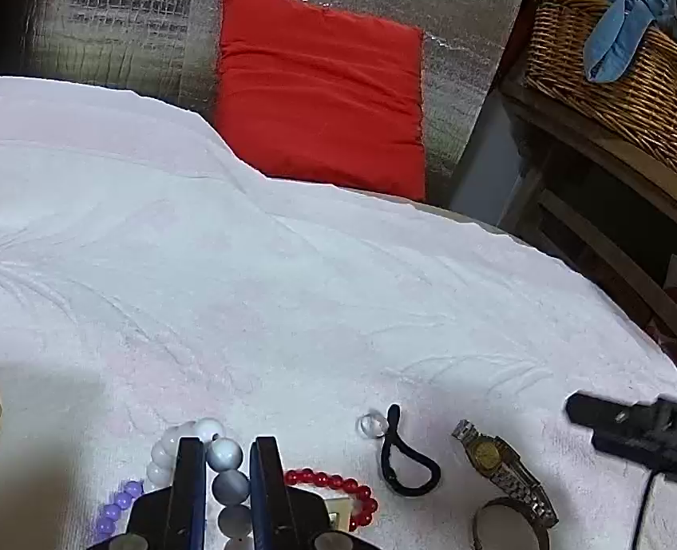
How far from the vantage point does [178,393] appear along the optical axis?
28.2 centimetres

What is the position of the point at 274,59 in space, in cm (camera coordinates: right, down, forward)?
(-9.6, -38.4, 80.9)

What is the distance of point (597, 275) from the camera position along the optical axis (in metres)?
1.08

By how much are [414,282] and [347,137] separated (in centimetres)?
39.8

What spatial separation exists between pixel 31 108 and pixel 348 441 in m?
0.49

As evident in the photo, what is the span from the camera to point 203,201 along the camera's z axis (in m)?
0.49

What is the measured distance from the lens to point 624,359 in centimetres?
57.6

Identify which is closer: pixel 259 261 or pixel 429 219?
pixel 259 261

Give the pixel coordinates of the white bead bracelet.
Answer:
[230, 497]

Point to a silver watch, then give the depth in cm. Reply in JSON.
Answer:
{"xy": [500, 465], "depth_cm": 32.2}

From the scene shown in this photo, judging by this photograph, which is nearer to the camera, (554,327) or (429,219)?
(554,327)

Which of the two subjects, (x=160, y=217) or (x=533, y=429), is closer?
(x=533, y=429)

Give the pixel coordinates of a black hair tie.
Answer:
(408, 465)

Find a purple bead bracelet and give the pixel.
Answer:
[112,509]

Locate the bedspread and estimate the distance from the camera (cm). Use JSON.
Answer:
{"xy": [300, 274], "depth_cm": 45.3}

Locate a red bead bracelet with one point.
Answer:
(337, 484)

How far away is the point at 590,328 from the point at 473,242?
8.38 inches

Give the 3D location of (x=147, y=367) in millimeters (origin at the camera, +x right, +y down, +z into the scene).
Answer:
(-119, 58, 287)

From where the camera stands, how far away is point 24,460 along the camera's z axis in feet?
0.66

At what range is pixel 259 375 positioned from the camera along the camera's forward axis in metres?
0.32

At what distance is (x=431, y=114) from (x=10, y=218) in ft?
2.97

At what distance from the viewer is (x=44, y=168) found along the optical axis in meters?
0.43

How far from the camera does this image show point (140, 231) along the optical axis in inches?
17.58
